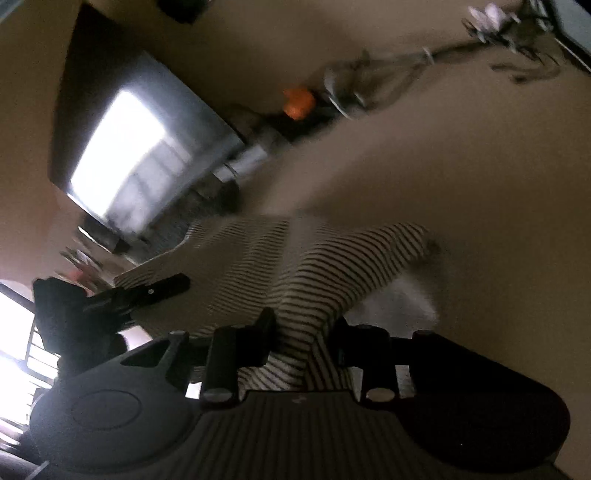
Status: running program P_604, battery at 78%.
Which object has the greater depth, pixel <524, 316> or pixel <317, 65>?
pixel <317, 65>

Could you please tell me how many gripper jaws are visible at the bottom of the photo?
There are two gripper jaws visible.

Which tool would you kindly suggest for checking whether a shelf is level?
A spirit level.

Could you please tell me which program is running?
Program P_604.

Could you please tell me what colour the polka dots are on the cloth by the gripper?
The cloth doesn't have polka dots; it has dark stripes on a light background.

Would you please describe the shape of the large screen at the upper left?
The screen is rectangular.

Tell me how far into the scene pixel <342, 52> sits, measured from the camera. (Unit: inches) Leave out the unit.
13.7

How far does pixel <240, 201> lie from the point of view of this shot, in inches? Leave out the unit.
16.9

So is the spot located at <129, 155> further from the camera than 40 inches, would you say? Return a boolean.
False

